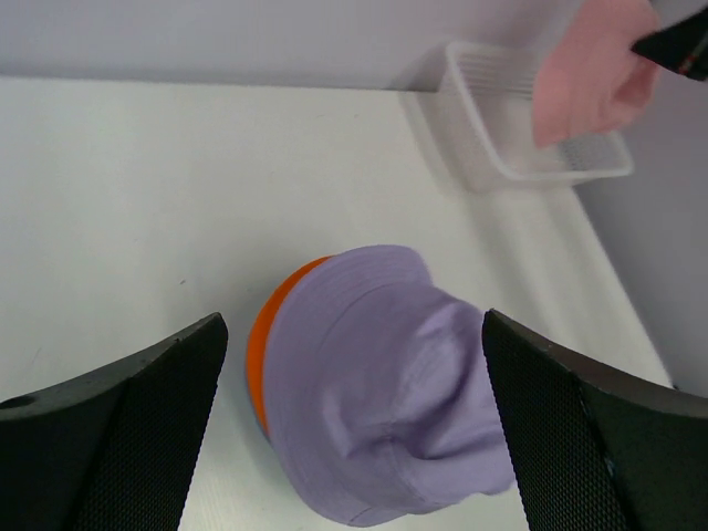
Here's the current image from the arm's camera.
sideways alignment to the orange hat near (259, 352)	Left 7.8 centimetres.
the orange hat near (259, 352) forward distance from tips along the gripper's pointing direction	9.6 centimetres.
